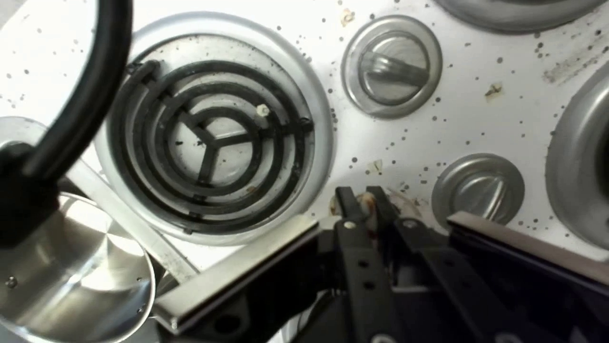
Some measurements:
Compute the depth of the spot at [502, 80] in camera coordinates. Reply in plain English. -> It's roughly 0.181 m from the lens.
The spot at [215, 201] and the spot at [45, 273]: how much farther off is the second one? Reply in plain English. -> It's 0.049 m deeper.
Estimate the camera's range to the spot at [257, 151]. Reply in plain English. -> 0.186 m, roughly.
